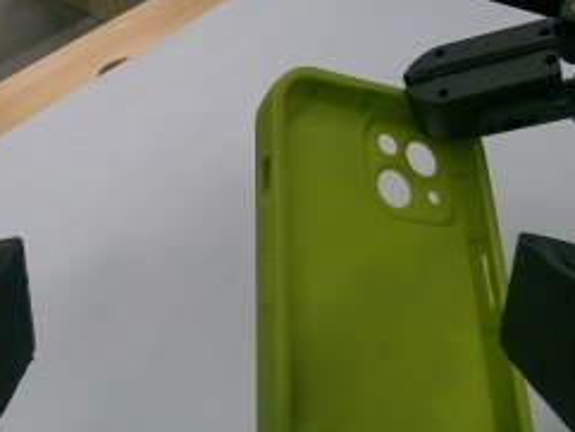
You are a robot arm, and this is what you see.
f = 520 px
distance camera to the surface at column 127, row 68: 16.4 in
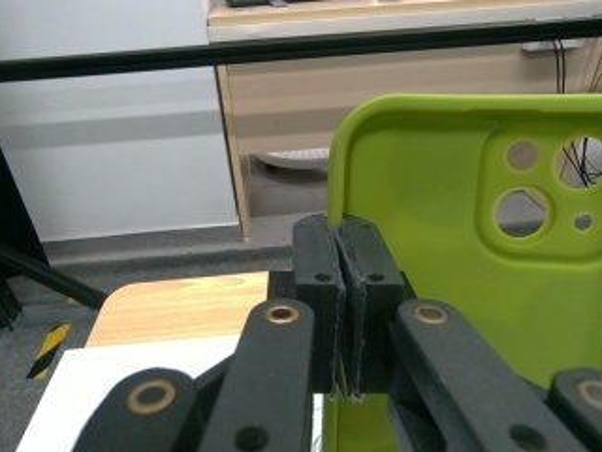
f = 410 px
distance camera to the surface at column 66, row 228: 55.4 in
